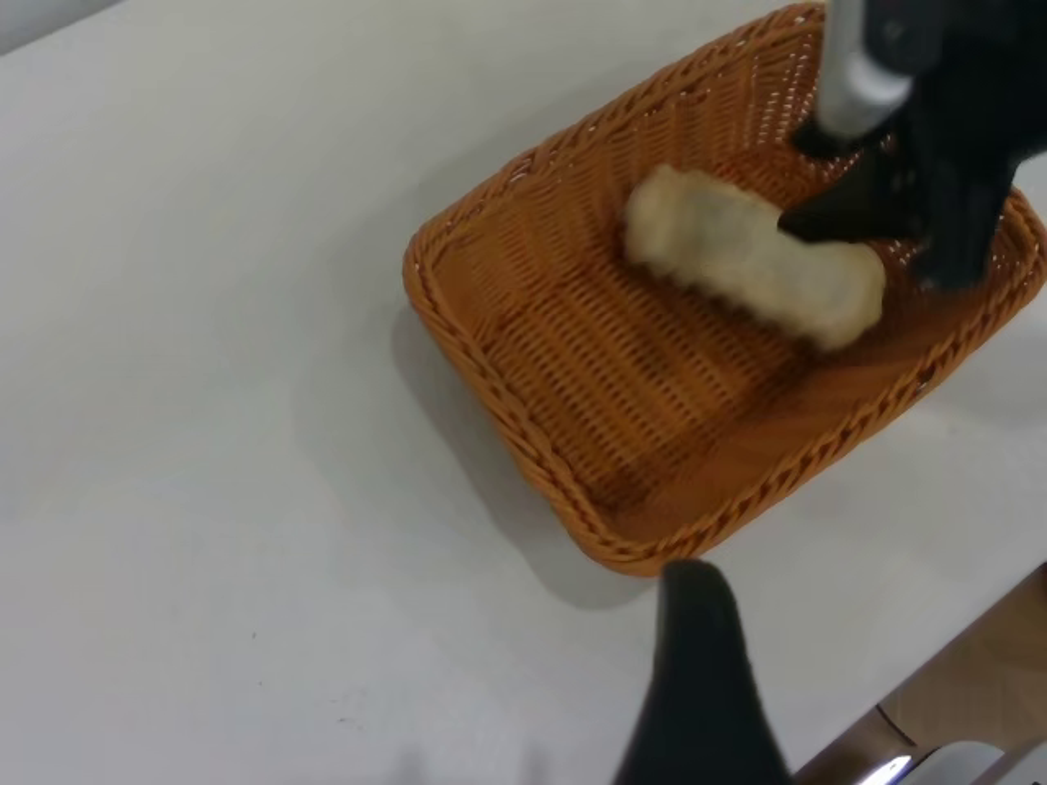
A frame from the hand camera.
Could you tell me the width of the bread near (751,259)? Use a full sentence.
The real width of the bread near (751,259) is roughly 5.5 centimeters.
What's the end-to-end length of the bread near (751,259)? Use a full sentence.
From one end to the other, the bread near (751,259) is roughly 14.3 centimeters.
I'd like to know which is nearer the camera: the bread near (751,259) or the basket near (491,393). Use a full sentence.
Of the bread near (751,259) and the basket near (491,393), the one in front from the camera's view is the basket.
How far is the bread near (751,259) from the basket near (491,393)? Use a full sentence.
Measured point to point, the bread near (751,259) and the basket near (491,393) are 16.7 centimeters apart.
